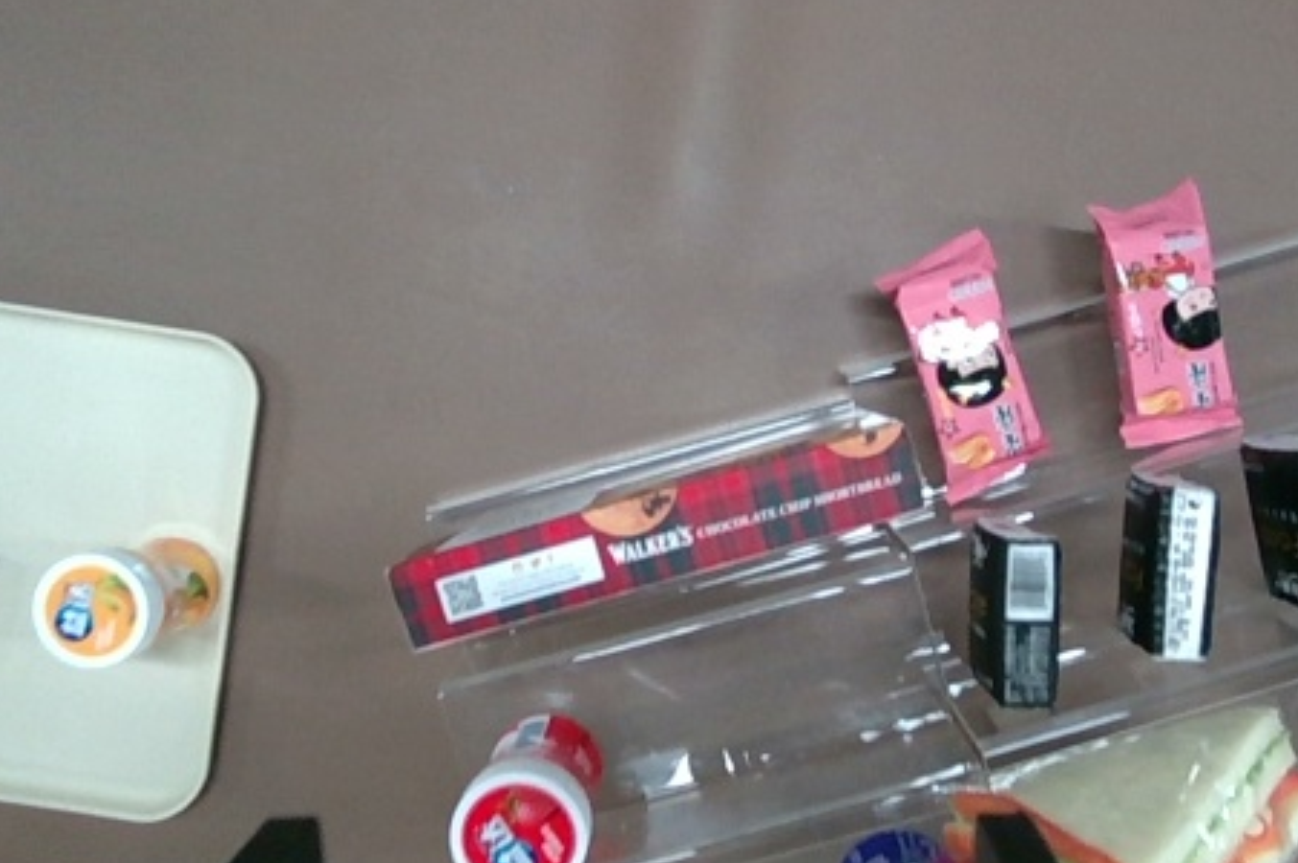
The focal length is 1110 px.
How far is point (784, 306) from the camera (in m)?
0.599
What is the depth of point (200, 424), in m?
0.592
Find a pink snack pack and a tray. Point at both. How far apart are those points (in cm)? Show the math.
Pink snack pack: pixel (1155, 243), depth ≈ 53.6 cm
Tray: pixel (35, 435), depth ≈ 59.1 cm
Gap in the image plane ≈ 58.6 cm
Depth gap = 59.1 - 53.6 = 5.5 cm
Total distance = sqrt(gap in the image plane^2 + depth gap^2) = sqrt(58.6^2 + 5.5^2) = 58.9 cm
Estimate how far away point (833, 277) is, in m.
0.598
